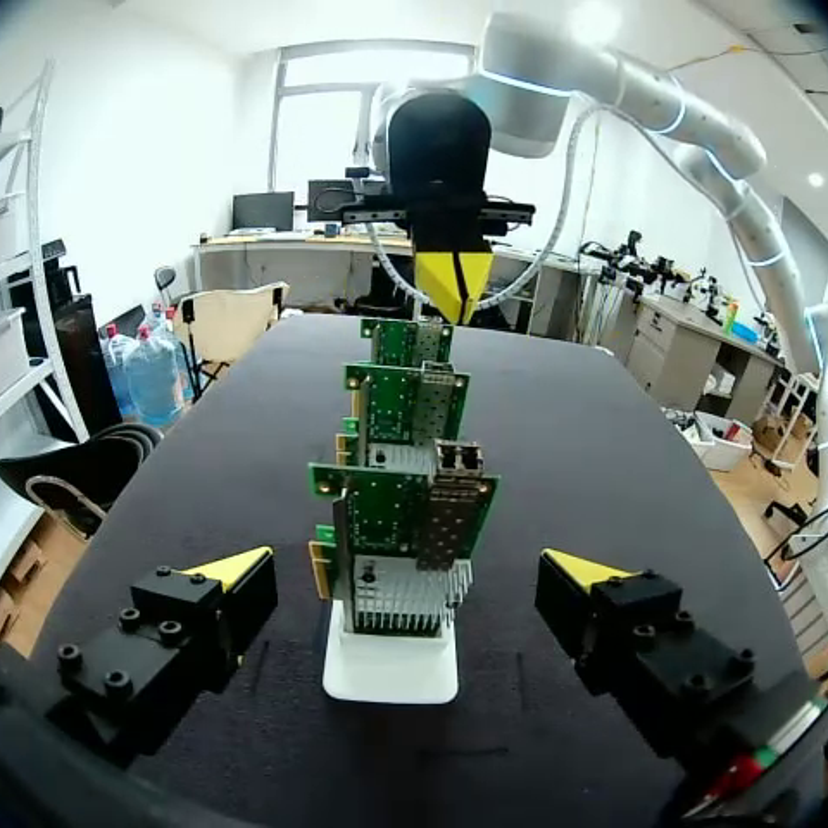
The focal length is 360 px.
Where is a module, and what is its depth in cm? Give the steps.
Position in the image: (409, 487)
Edge pixels: (310, 474), (497, 481)
Span in pixels = sqrt((497 - 310)^2 + (481 - 474)^2) = 187 px
Actual span: about 6.5 cm
Distance from the camera = focal length * actual span / span in pixels = 360 * 6.5 / 187 = 12.5 cm
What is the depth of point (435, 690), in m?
0.171
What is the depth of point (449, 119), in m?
0.166
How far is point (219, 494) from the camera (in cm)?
28.8
